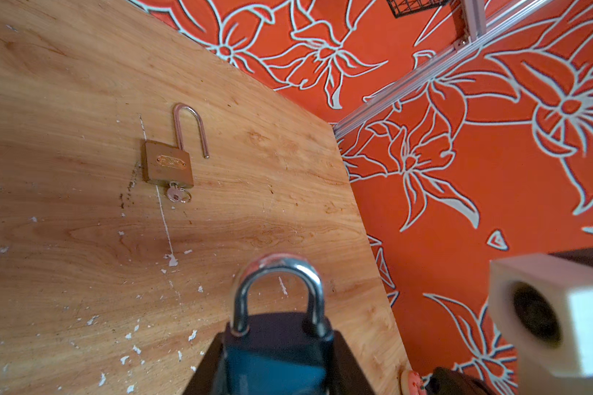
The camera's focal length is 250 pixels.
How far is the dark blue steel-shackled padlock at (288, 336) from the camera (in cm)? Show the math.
Actual span ≈ 3.8 cm
Edges: (224, 336), (333, 336)
Apparent span = 333 − 224 = 109 px
Distance from the camera = focal length × actual span / apparent span = 250 × 3.8 / 109 = 8.7 cm
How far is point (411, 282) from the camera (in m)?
0.666
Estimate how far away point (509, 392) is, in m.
0.522
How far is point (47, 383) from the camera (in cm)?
17.8
